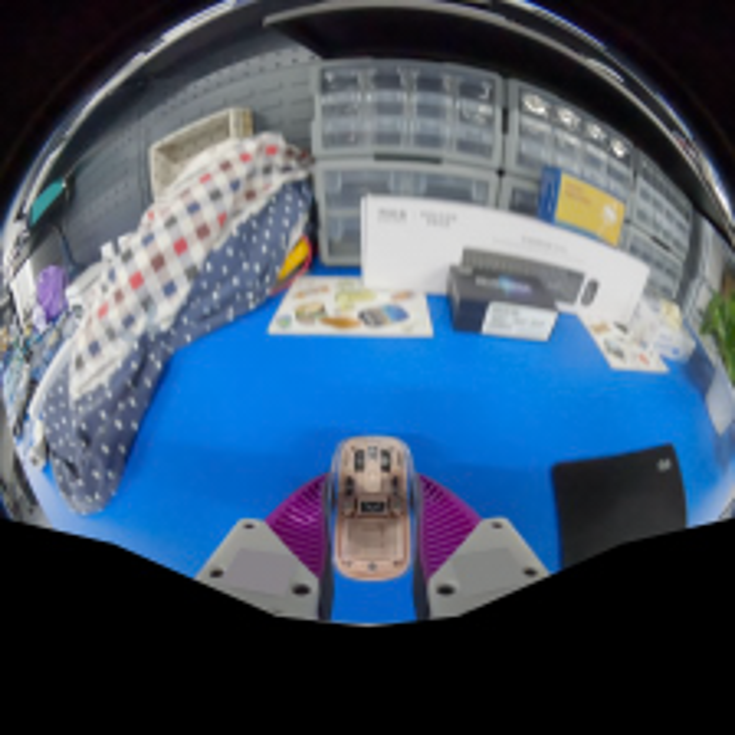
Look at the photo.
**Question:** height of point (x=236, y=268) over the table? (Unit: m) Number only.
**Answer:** 0.076

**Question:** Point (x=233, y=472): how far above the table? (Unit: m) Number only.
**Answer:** 0.000

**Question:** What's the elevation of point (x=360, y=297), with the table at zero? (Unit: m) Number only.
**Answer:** 0.000

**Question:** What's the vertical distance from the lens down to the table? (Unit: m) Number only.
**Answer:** 0.219

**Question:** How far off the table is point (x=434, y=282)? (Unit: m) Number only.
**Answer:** 0.023

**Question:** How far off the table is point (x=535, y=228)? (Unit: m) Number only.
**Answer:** 0.134

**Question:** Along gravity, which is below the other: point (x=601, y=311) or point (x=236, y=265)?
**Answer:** point (x=601, y=311)

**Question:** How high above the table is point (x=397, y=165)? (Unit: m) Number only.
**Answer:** 0.192

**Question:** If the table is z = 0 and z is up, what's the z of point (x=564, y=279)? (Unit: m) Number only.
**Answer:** 0.061

